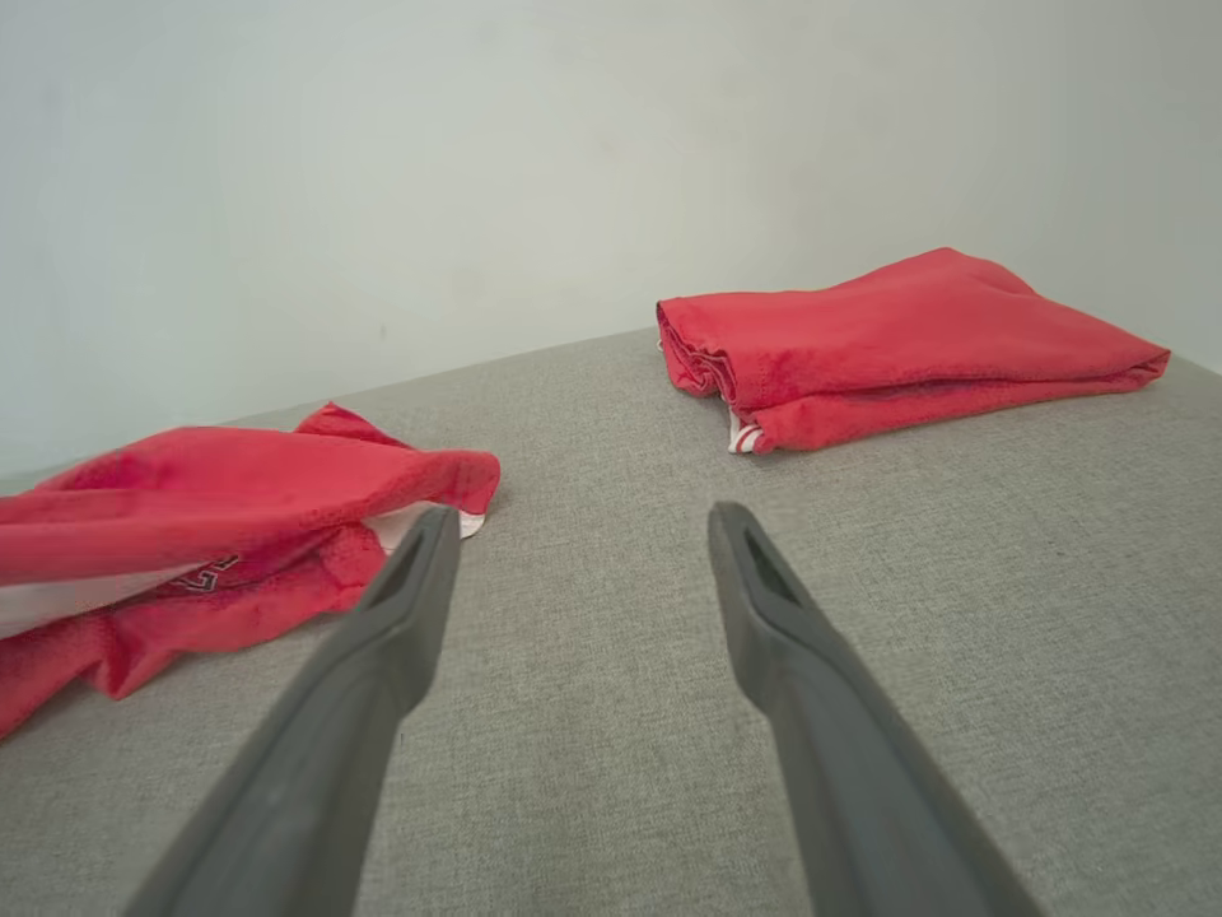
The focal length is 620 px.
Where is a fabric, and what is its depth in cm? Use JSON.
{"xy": [929, 341], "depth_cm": 28.0}
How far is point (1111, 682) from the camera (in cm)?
17.0
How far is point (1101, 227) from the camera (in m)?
0.600
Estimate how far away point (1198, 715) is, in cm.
15.8
